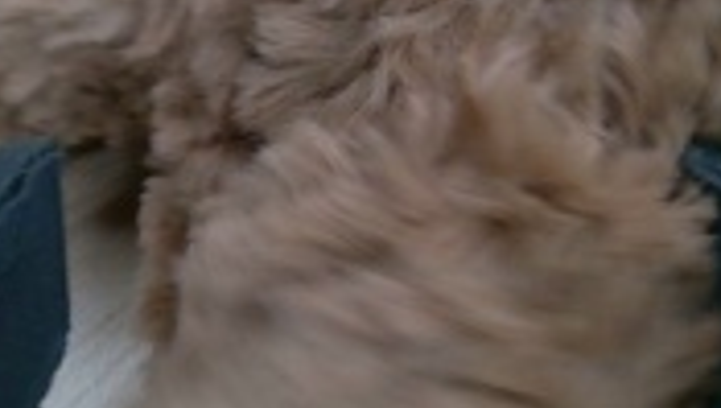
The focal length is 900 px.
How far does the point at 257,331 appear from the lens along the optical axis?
83 mm

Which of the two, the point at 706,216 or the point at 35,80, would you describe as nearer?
the point at 706,216

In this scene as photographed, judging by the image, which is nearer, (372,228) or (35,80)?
(372,228)

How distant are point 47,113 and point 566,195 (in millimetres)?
83

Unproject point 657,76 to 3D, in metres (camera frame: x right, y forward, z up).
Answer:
(0.028, 0.089, 0.013)

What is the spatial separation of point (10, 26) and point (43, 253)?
0.155ft

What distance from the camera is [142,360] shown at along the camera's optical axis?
6.57 inches

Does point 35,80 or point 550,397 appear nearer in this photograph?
point 550,397

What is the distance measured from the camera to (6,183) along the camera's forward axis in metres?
0.08

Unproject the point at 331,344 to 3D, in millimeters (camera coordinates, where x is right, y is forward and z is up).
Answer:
(-3, 80, -12)

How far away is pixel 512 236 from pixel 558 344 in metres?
0.01

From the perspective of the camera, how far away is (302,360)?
0.263 feet

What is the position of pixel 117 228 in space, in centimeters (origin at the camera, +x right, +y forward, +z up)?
(-4.9, 17.6, -0.5)

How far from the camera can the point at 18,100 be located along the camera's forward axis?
0.419 feet

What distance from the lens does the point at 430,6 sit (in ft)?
0.28

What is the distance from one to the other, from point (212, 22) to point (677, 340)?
2.23 inches

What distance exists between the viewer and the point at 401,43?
8.7 cm

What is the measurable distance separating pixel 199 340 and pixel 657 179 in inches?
1.81

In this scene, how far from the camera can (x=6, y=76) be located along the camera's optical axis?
0.12m

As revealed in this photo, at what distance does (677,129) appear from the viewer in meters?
0.09
